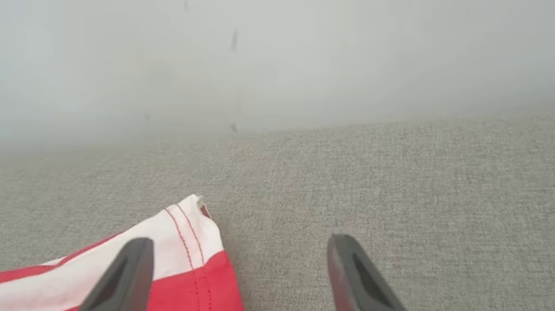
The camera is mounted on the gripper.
The photo places the spot at (123, 93) at a depth of 45.9 centimetres.
The spot at (380, 187) appears at a camera distance of 22.7 centimetres.
From the viewpoint, the spot at (550, 56) is farther than the spot at (242, 222) by approximately 13.1 centimetres.
